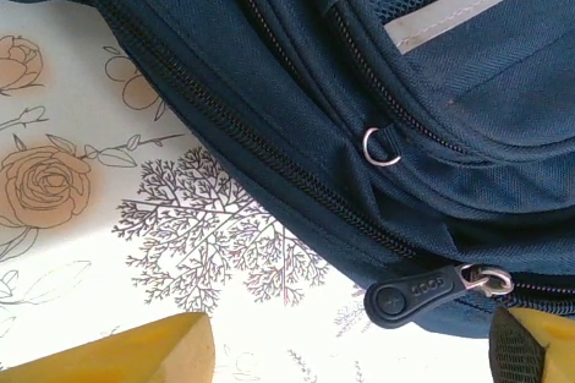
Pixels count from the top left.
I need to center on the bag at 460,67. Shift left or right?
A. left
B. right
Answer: B. right
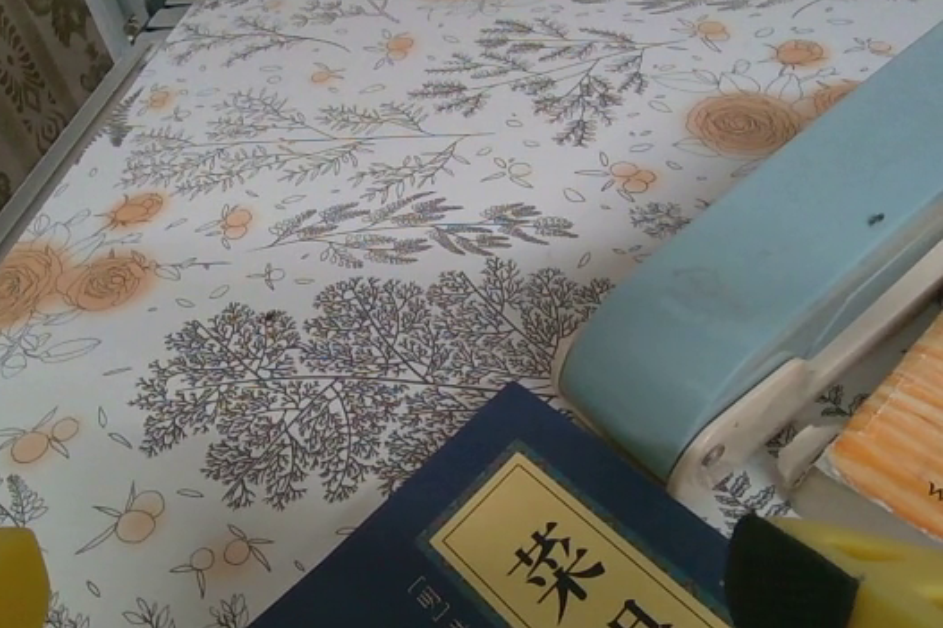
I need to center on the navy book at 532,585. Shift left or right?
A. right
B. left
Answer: A. right
